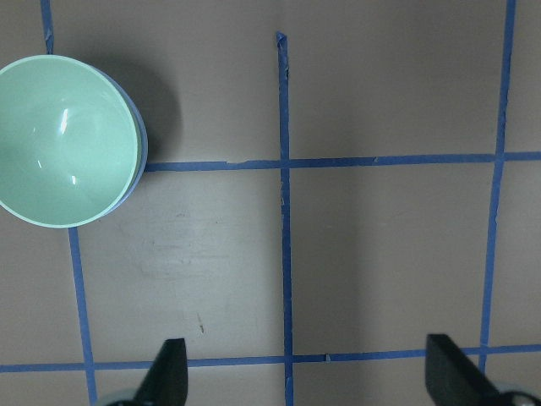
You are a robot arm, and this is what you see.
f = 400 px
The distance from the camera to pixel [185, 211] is 18.8 inches.
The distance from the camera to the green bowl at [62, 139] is 17.4 inches.
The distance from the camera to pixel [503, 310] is 20.1 inches.
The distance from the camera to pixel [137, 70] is 17.5 inches.
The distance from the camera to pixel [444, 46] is 17.7 inches.
